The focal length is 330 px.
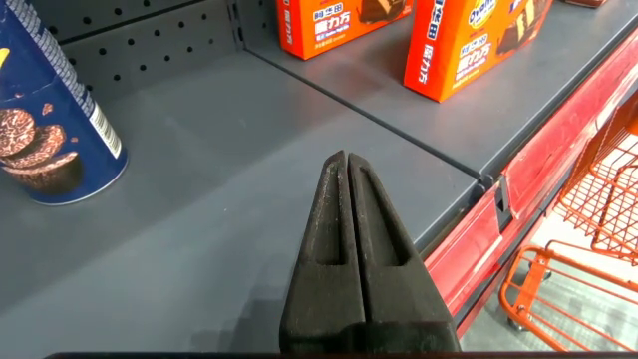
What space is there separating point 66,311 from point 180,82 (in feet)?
0.733

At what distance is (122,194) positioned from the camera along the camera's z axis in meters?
0.224

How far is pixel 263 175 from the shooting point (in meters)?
0.232

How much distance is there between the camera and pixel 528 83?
29.6 centimetres

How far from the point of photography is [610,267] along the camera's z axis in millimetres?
1056

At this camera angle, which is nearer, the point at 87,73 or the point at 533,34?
the point at 87,73

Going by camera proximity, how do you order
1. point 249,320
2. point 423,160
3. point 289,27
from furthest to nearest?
1. point 289,27
2. point 423,160
3. point 249,320

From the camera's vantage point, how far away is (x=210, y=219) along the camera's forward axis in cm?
20.7

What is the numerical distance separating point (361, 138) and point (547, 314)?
1113 millimetres

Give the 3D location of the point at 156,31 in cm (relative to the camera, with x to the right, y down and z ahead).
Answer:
(-14.9, -13.8, 30.4)

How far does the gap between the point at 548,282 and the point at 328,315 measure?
51.99 inches

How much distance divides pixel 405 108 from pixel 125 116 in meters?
0.239

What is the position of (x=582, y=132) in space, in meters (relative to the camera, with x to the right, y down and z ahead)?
(0.230, -0.044, 0.290)

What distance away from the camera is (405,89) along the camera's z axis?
29.7 cm

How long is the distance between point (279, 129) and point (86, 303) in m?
0.168

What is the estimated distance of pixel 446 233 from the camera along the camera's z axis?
20.1cm

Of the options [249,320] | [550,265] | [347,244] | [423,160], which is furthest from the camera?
[550,265]

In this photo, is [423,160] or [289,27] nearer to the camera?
[423,160]

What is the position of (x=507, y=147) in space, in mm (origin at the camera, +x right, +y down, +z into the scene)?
(137, -26, 241)

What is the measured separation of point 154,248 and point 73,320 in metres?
0.049

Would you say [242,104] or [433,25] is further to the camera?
[242,104]

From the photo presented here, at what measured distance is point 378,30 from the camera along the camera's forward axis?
1.255 feet

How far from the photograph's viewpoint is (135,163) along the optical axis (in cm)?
24.5
